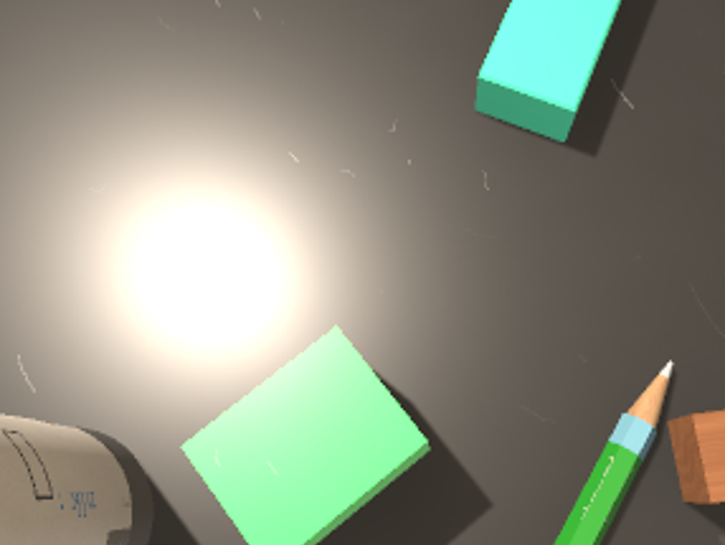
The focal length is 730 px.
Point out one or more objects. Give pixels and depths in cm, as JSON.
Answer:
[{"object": "block", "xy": [305, 449], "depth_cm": 17.3}]

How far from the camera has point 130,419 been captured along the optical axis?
0.223 metres

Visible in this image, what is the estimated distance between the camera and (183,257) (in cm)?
23.5

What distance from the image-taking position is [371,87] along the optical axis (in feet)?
0.806

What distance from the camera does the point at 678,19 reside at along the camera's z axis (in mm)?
241

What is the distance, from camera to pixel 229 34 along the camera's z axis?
257 millimetres

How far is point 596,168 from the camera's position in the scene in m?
0.229

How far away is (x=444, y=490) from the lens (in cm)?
20.7

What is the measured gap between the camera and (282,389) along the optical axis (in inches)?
6.99
